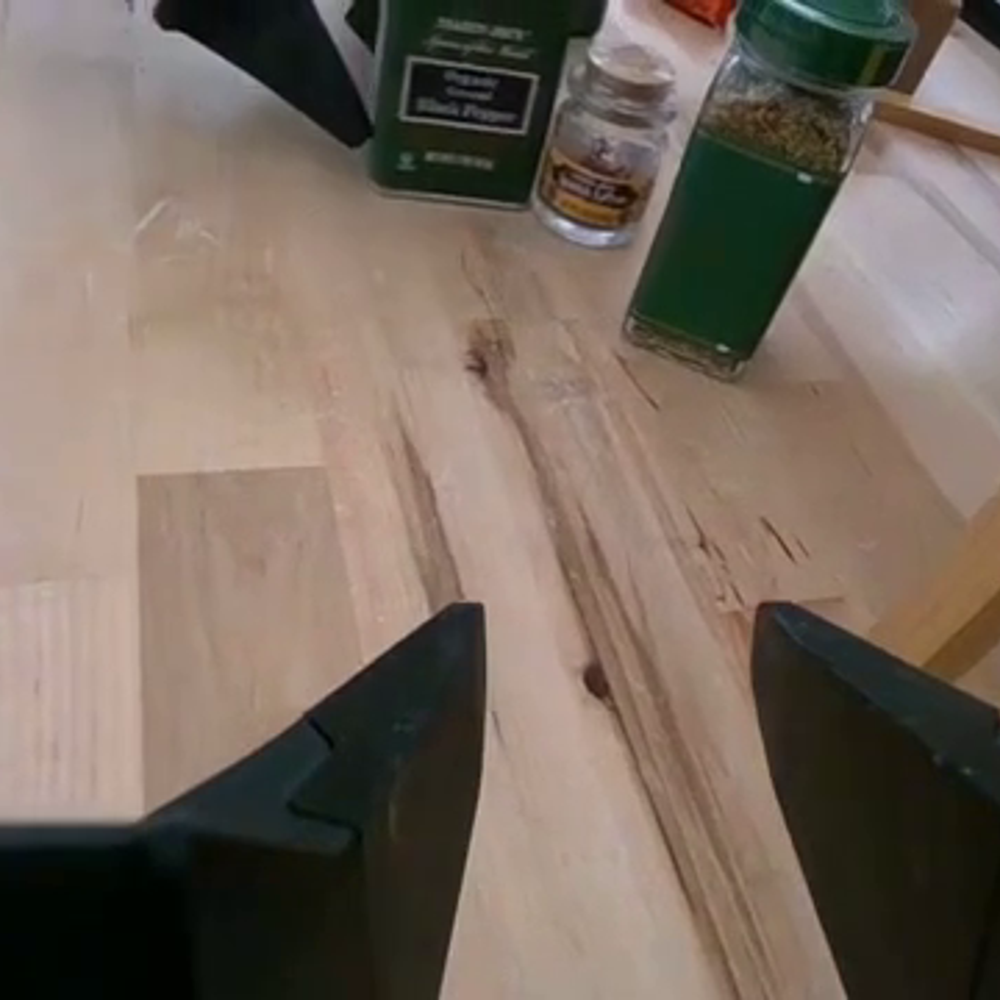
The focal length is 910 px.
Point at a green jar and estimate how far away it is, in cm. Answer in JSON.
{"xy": [815, 51], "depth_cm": 21.7}
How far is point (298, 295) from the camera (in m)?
0.27
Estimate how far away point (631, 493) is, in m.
0.24
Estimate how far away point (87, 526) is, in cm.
19.9
